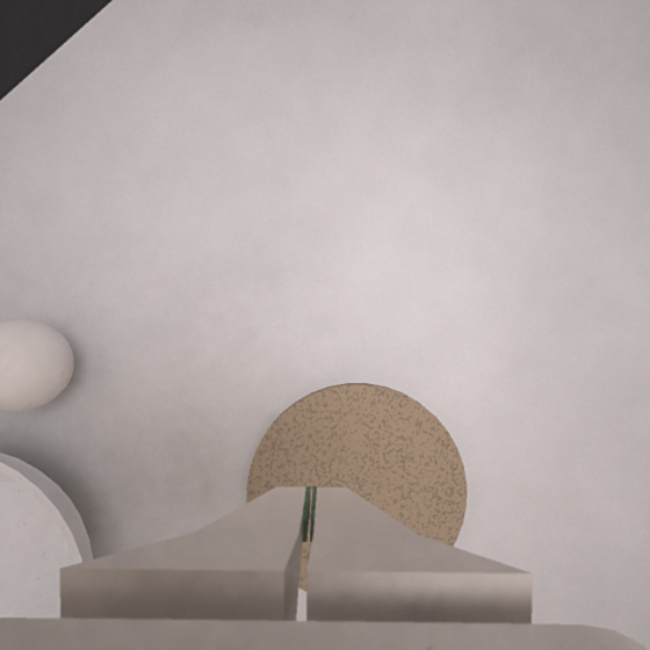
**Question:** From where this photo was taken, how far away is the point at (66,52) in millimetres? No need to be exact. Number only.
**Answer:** 175

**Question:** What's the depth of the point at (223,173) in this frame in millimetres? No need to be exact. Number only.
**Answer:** 177

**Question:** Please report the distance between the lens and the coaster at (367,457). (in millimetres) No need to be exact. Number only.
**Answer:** 176

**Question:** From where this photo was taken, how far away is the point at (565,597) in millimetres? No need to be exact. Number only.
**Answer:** 182

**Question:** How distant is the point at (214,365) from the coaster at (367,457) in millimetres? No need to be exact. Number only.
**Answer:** 82

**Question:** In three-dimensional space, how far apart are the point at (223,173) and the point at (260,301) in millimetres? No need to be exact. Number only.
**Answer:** 61

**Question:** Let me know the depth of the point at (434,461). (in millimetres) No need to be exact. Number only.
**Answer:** 176

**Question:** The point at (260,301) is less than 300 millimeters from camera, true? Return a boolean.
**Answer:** true

